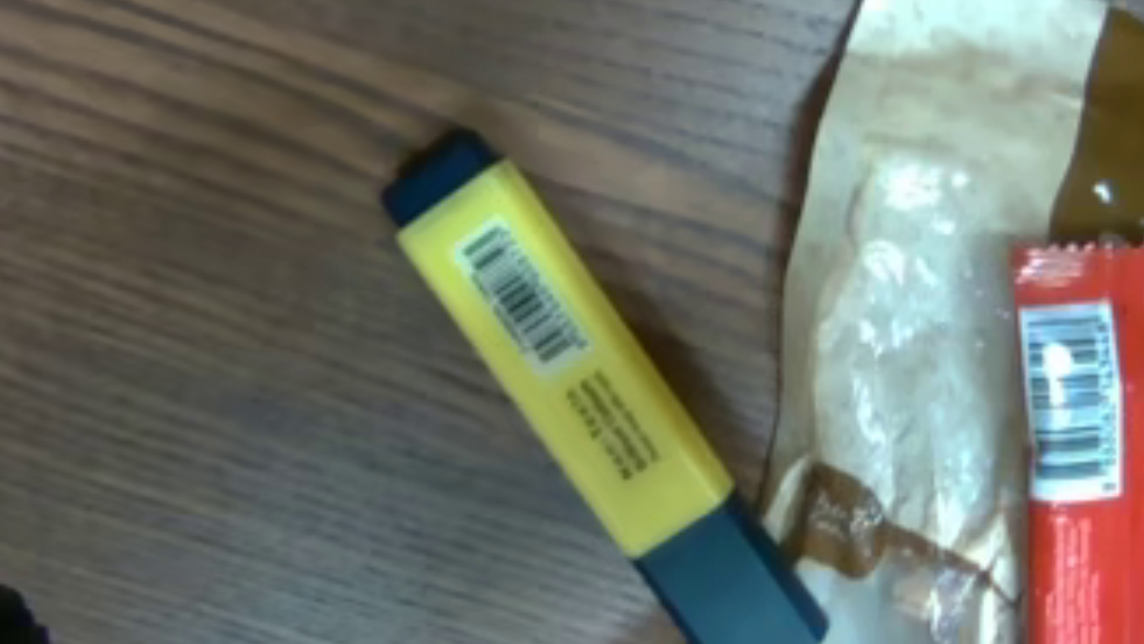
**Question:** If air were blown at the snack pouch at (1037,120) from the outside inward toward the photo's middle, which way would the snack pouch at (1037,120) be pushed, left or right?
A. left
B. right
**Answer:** A

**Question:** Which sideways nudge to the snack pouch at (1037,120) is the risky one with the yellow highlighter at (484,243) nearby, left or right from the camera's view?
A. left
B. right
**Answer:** A

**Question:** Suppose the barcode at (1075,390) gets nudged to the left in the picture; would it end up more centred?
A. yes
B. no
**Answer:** A

